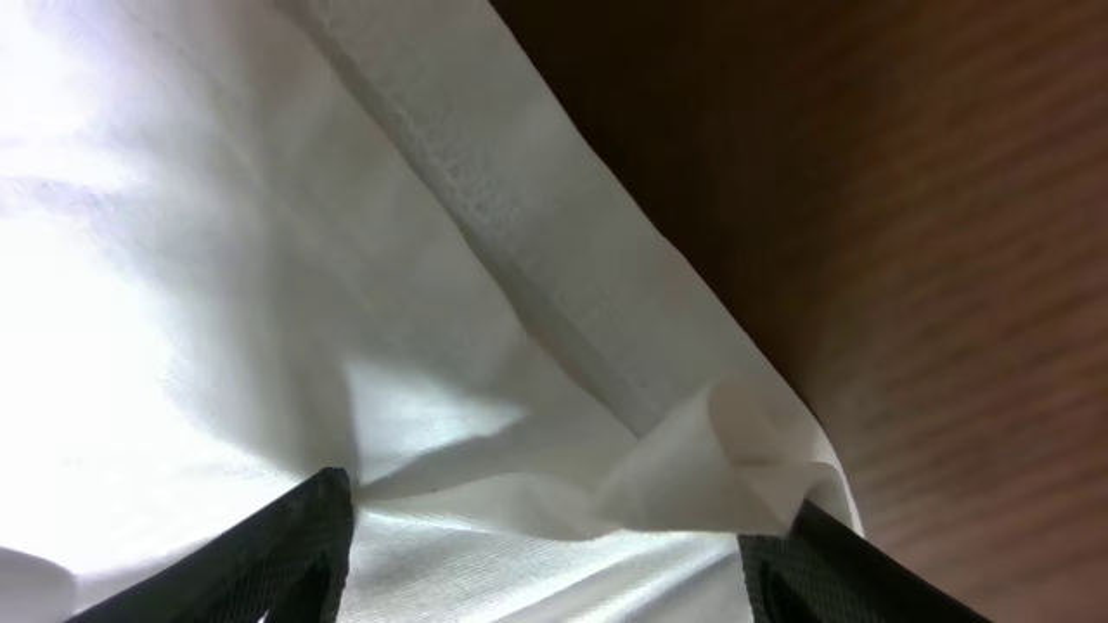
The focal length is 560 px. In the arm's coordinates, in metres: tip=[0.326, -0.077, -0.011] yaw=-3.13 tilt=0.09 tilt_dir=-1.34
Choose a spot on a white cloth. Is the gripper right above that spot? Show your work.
White cloth: pixel (340, 270)
Spot straight below the gripper: (548, 507)
Offset right in the picture: about -0.032 m
Offset up in the picture: about 0.041 m
Picture right, in the arm's axes = (cos(yaw), sin(yaw)) = (cos(-3.13), sin(-3.13)) = (-1.000, -0.012)
Picture up, in the arm's axes = (-sin(yaw), cos(yaw)) = (0.012, -1.000)
Move = offset right * picture right + offset up * picture up = -0.032 * (-1.000, -0.012) + 0.041 * (0.012, -1.000) = (0.032, -0.041) m
Goal = tip + move = (0.326, -0.077) + (0.032, -0.041) = (0.358, -0.118) m
Distance to move = sqrt(0.032^2 + (-0.041)^2) = 0.052 m
Lined up (within 0.02 m)? 0.052 >= 0.02, so no
